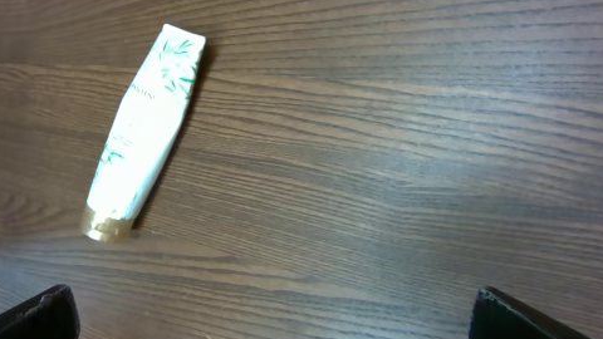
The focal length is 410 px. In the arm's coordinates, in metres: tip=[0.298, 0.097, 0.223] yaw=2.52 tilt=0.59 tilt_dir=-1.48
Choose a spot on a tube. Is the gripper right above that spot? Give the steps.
Tube: at (153, 106)
Going straight down, the gripper lands at: (397, 208)
Offset right in the picture ≈ -0.211 m
Offset up in the picture ≈ 0.086 m
Picture right, in the arm's axes = (cos(yaw), sin(yaw)) = (cos(2.52), sin(2.52)) = (-0.813, 0.582)
Picture up, in the arm's axes = (-sin(yaw), cos(yaw)) = (-0.582, -0.813)
Move = offset right · picture right + offset up · picture up = -0.211 · (-0.813, 0.582) + 0.086 · (-0.582, -0.813) = (0.121, -0.193) m
Goal = tip + move = (0.298, 0.097) + (0.121, -0.193) = (0.419, -0.096) m
Distance to move = √(0.121² + (-0.193)²) = 0.228 m
Lined up (within 0.02 m)? 0.228 ≥ 0.02, so no
